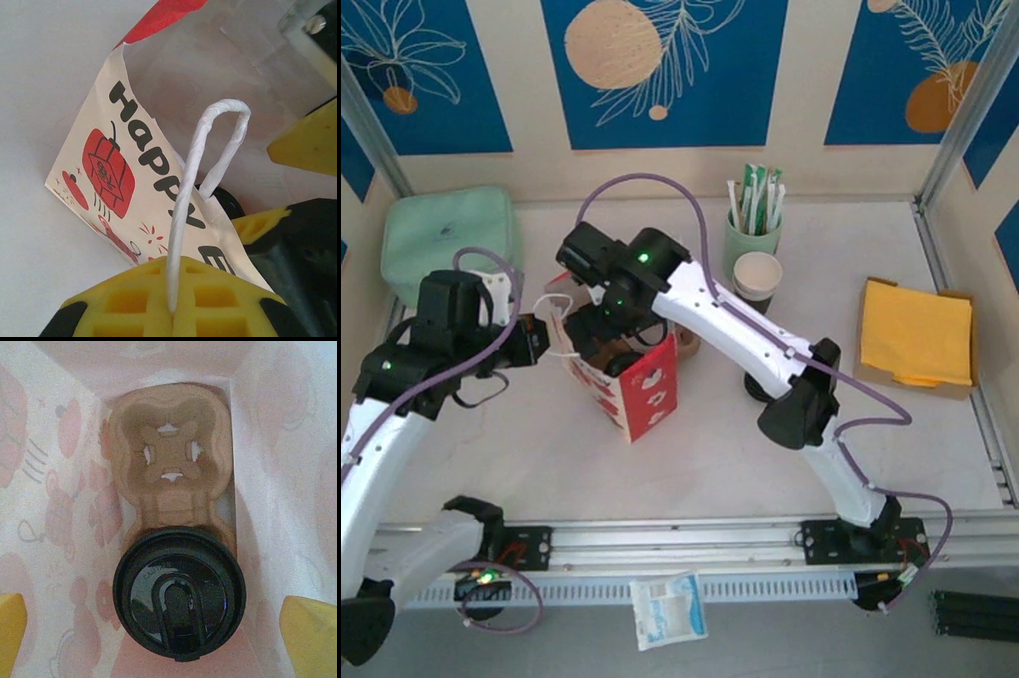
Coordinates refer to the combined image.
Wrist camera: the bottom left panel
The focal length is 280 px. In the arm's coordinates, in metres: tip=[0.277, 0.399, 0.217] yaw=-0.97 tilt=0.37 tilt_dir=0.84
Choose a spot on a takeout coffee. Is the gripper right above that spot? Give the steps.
Takeout coffee: pixel (178, 594)
Where the gripper would land: (166, 548)
Error right in the image ≈ 0.008 m
Error up in the image ≈ -0.027 m
Image right, in the arm's axes = (cos(yaw), sin(yaw)) = (cos(-0.97), sin(-0.97)) = (0.565, -0.825)
Image up, in the arm's axes = (-sin(yaw), cos(yaw)) = (0.825, 0.565)
Move = error right * image right + error up * image up = 0.008 * (0.565, -0.825) + (-0.027) * (0.825, 0.565) = (-0.018, -0.022) m
New position = tip + move = (0.277, 0.399) + (-0.018, -0.022) = (0.259, 0.377) m
Length of the move = sqrt((-0.018)^2 + (-0.022)^2) = 0.028 m
Lined up (within 0.02 m)? 0.028 >= 0.02, so no
